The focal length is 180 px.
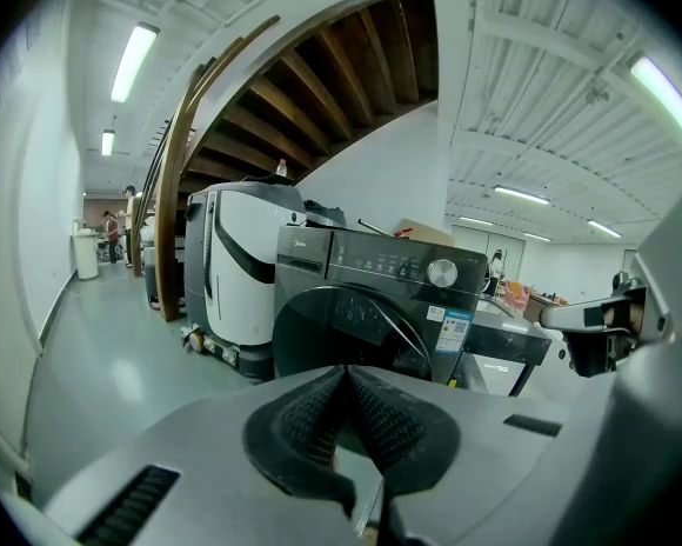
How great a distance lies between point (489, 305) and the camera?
1.20m

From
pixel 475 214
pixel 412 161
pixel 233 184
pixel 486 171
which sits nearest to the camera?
pixel 233 184

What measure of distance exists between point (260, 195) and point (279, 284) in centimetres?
49.5

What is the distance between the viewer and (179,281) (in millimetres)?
1466

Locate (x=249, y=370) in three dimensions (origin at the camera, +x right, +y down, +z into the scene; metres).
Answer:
(-0.510, 0.536, 0.855)

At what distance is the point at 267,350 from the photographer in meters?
0.91

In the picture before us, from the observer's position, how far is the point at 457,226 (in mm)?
5879

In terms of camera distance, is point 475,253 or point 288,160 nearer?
point 475,253

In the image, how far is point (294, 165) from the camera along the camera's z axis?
6.366 feet

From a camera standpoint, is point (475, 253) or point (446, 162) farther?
point (446, 162)

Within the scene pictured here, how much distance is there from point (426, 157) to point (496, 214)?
479.5 centimetres

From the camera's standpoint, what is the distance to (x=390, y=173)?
5.937 ft

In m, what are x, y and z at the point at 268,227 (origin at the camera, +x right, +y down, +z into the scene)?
(-0.363, -0.229, 0.853)

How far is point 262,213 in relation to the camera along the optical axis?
81.8 centimetres

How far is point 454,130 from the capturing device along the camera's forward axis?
1770mm

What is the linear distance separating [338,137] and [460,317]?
2.20 metres

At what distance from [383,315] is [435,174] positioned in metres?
2.07

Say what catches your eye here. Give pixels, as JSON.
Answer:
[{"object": "staircase", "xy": [320, 99]}]
